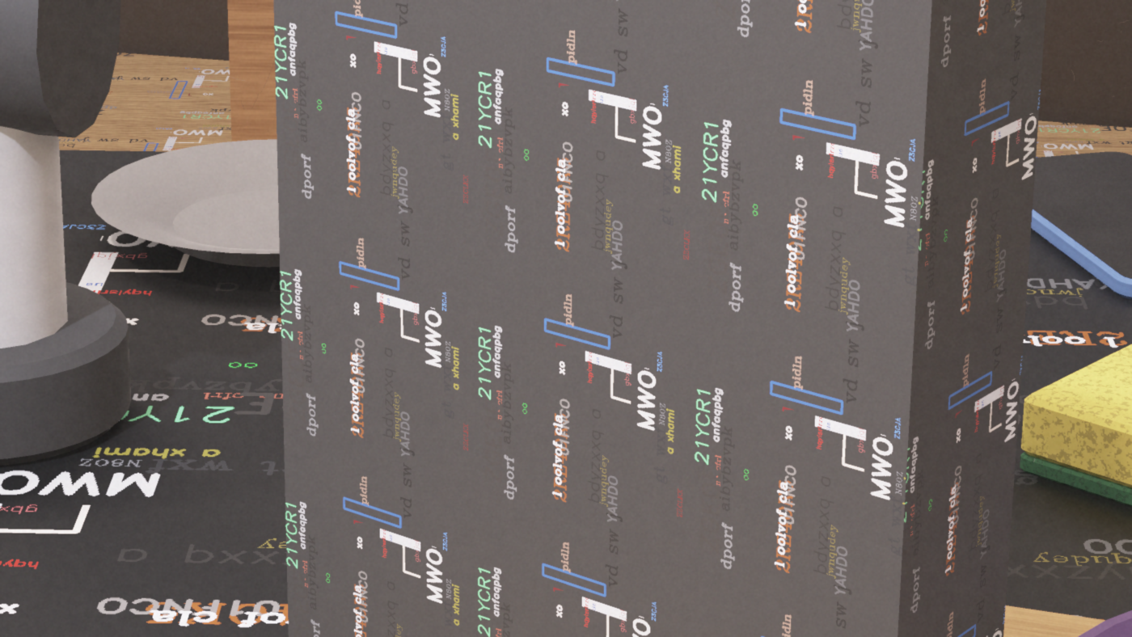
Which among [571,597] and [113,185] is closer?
[571,597]

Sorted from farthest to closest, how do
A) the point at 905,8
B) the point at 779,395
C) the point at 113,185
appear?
the point at 113,185, the point at 779,395, the point at 905,8

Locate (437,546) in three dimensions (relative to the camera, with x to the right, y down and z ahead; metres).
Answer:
(-0.033, 0.059, 0.800)

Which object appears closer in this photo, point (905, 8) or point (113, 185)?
point (905, 8)

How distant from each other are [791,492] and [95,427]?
379 millimetres

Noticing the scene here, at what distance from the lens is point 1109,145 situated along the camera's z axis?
13.600 ft

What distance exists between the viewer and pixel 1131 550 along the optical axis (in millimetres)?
975

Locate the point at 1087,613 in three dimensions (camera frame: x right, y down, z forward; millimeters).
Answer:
(157, 89, 932)

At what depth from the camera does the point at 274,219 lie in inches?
49.32

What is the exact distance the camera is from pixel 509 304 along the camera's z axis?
0.762 meters

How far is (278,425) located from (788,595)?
0.362 meters

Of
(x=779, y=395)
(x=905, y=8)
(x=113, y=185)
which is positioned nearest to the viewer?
(x=905, y=8)

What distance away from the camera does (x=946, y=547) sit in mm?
728

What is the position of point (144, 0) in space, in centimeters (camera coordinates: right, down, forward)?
(-60.9, -46.0, 448.0)

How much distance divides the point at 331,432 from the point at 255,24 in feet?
8.064

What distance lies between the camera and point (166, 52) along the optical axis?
14.766 feet

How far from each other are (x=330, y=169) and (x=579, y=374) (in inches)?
3.43

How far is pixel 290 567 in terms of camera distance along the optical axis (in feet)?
2.744

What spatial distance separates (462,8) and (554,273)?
0.222 ft

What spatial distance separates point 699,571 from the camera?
29.48 inches

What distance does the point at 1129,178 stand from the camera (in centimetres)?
130.1

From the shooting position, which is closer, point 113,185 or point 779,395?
point 779,395
